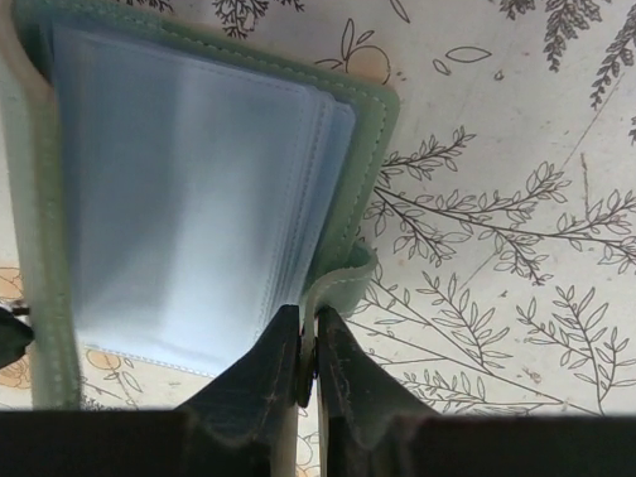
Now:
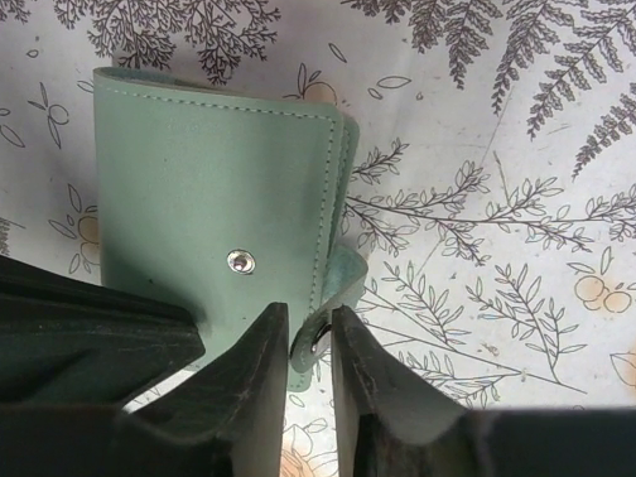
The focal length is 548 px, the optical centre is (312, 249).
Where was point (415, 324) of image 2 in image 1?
[449, 343]
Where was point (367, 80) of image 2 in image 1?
[434, 48]
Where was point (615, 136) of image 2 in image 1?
out of view
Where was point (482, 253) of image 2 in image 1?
[543, 271]
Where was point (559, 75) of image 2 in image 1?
out of view
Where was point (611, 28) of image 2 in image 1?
out of view
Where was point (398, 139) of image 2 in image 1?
[462, 127]
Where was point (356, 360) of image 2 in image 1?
on the gripper
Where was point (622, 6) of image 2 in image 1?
out of view
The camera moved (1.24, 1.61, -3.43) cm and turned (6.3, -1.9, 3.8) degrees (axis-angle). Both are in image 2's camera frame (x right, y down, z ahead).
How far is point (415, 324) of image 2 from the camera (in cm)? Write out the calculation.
Match in image 1: (449, 343)
Lens distortion: small
Corrected for the turn = (449, 343) rotated by (-6.3, 1.9, -3.8) degrees = (480, 397)
Shift in y = 397 - 324 = 73 px
Pixels from centre = 397 - 249 = 148 px
Depth = (focal length * move down - pixels from centre * move ahead) / shift = (548 * 1.61 - 148 * (-3.43)) / 73 = (882.28 - (-507.64)) / 73 = 1389.92 / 73 = 19.0 cm
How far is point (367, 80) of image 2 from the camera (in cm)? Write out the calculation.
Match in image 1: (434, 48)
Lens distortion: small
Corrected for the turn = (434, 48) rotated by (-6.3, 1.9, -3.8) degrees = (437, 105)
Shift in x = 437 - 367 = 70 px
Pixels from centre = 437 - 312 = 125 px
Depth = (focal length * move right - pixels from centre * move ahead) / shift = (548 * 1.24 - 125 * (-3.43)) / 70 = (679.52 - (-428.75)) / 70 = 1108.27 / 70 = 15.8 cm
